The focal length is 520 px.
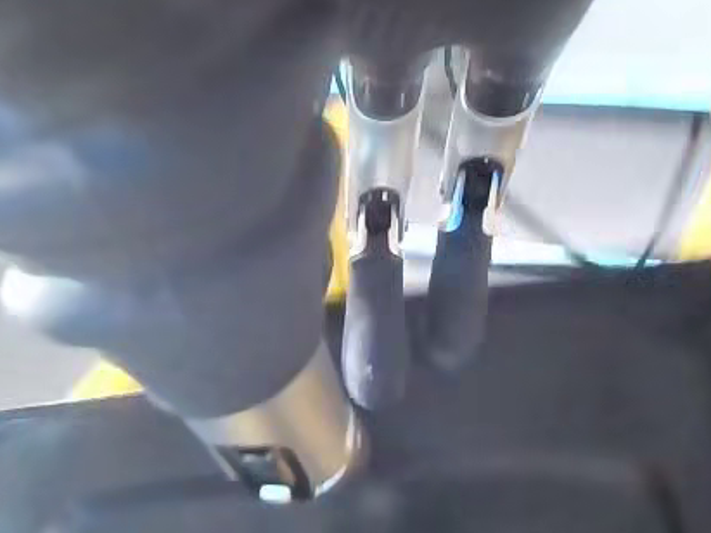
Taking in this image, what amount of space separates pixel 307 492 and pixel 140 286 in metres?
0.070

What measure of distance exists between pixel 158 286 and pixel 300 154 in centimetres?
2.7

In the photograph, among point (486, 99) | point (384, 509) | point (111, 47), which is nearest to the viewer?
point (111, 47)

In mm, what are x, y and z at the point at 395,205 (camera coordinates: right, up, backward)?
(10, 15, -134)

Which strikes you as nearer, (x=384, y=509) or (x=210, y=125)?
(x=210, y=125)

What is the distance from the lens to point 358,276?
0.129 meters

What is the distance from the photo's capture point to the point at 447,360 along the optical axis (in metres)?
0.138

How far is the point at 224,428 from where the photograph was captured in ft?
0.310

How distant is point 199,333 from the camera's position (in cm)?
7.8

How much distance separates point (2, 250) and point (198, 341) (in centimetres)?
2.8

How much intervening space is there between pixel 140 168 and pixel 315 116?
21mm

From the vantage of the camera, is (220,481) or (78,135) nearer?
(78,135)

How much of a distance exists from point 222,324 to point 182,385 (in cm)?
1.4

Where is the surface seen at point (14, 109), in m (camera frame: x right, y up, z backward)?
(-0.033, 0.015, -0.051)

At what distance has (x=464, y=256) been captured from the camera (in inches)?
5.40

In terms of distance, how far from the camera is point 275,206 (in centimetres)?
6.9

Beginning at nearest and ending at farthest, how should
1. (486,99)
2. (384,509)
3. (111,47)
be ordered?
(111,47), (486,99), (384,509)

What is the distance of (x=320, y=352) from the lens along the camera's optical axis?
0.322 ft

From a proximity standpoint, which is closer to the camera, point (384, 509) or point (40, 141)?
point (40, 141)

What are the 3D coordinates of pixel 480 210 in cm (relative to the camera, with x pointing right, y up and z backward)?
(3.1, 1.4, -13.5)

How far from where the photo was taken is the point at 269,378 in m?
0.090

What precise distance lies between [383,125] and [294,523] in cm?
17.1

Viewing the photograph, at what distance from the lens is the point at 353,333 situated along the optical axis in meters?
0.127
